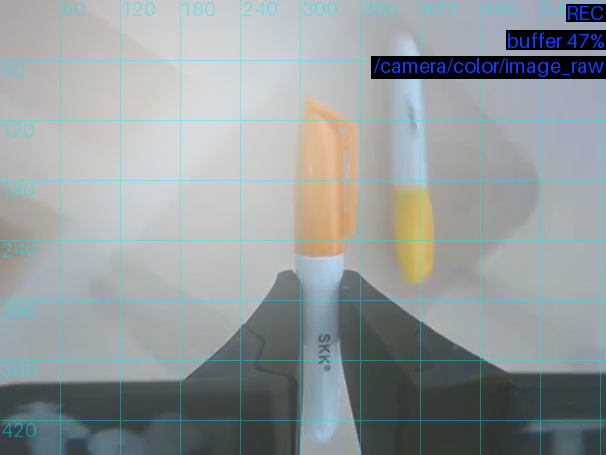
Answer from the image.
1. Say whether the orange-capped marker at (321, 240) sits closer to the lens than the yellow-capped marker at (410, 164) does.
Yes
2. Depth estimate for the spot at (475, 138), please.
6.2 in
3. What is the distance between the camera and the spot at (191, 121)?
6.0 in
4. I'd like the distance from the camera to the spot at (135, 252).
6.4 in
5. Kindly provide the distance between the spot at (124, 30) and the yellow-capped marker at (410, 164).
4.5 in
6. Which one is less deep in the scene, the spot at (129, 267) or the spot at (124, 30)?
The spot at (124, 30)
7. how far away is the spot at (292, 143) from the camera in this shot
6.1 in
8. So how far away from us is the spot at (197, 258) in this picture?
6.5 in
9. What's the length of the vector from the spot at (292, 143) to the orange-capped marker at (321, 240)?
2.8 in
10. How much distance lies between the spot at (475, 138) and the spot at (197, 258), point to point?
4.6 in
